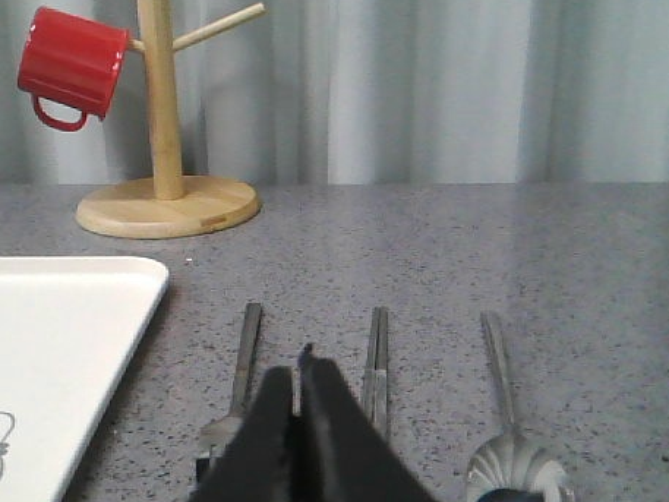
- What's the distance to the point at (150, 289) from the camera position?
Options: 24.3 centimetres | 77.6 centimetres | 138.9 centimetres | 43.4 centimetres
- 43.4 centimetres
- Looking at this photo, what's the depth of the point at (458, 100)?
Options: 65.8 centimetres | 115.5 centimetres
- 65.8 centimetres
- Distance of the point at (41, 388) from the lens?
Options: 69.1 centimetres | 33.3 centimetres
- 33.3 centimetres
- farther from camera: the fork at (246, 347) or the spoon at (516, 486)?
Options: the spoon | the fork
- the fork
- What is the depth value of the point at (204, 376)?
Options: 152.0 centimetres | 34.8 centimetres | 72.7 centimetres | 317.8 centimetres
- 34.8 centimetres
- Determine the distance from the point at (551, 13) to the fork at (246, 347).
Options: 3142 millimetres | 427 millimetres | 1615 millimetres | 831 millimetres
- 427 millimetres
